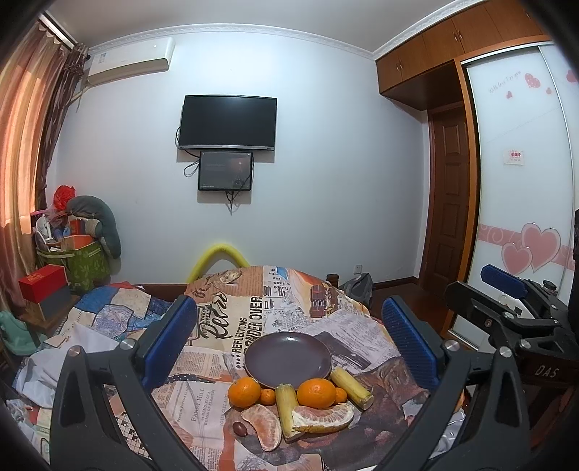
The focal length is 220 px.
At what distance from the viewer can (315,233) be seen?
1882mm

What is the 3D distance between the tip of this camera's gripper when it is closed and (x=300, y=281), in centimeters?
81.9

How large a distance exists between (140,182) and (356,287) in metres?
1.906

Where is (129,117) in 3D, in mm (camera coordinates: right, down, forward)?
(-1298, -940, 1264)

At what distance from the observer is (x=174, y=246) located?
1565 mm

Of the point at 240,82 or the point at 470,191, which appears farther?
the point at 240,82

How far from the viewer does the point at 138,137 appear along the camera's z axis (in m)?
1.330

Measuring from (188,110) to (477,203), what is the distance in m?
2.089

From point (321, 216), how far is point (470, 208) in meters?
1.195

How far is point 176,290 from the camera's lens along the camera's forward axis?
3.303ft

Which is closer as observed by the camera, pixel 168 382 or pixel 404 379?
pixel 168 382

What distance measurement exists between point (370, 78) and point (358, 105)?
421mm

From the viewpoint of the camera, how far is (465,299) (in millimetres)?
98

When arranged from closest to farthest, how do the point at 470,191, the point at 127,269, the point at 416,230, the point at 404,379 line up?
the point at 404,379, the point at 470,191, the point at 127,269, the point at 416,230

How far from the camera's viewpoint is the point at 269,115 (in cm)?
152.6

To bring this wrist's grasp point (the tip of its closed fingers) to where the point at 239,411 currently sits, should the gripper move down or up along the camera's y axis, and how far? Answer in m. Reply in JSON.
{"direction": "down", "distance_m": 0.275}

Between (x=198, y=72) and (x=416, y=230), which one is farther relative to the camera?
(x=416, y=230)

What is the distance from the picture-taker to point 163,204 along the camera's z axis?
148.9 cm

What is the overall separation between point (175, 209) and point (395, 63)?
2.327m

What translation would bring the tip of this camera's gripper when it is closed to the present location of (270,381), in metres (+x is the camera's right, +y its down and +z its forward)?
(-0.039, 0.264, 0.247)

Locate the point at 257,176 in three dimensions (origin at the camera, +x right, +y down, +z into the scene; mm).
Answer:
(-253, -438, 1662)

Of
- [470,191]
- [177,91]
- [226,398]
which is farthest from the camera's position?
[177,91]

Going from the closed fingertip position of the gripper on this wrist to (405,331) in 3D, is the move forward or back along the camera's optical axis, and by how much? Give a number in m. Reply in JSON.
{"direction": "back", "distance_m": 0.042}

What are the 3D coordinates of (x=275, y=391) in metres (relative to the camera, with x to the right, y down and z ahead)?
(-0.027, 0.283, 0.327)

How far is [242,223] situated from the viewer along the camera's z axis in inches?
66.72

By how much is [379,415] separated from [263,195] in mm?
1598

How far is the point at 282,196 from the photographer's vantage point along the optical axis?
1.744m
